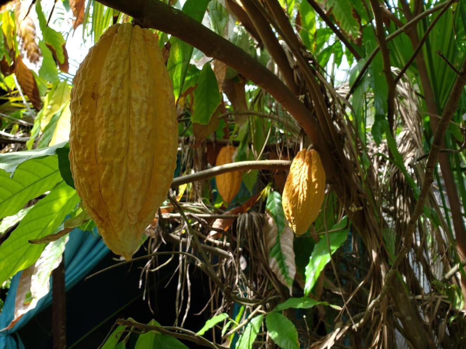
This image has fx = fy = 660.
How much distance lies between point column 33, row 41 and the large green leaf at pixel column 279, row 241, point to point? Round it. Reply in plain English.
About 0.6 m.

How much distance lies between point column 37, row 173 and point column 435, row 99, point to point? Round it. Reply in plain English.
About 0.7 m.

Is point column 374, row 73 or is point column 33, row 41 the farther one from the camera? Reply in plain English.
Point column 33, row 41 is further away.

I'd like the distance from the camera to the large green leaf at pixel column 279, row 241. Round it. Reply in plain English.
Around 1.2 m.

